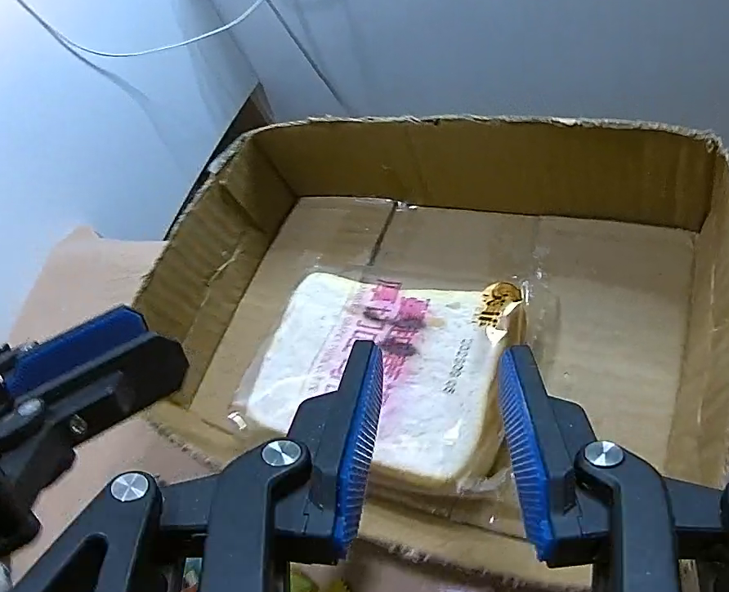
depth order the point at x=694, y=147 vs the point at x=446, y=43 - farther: point at x=446, y=43
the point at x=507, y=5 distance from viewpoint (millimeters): 500
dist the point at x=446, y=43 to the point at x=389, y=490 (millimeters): 562
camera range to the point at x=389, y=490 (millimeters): 190
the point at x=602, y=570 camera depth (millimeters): 62
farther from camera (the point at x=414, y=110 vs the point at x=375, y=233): point at x=414, y=110
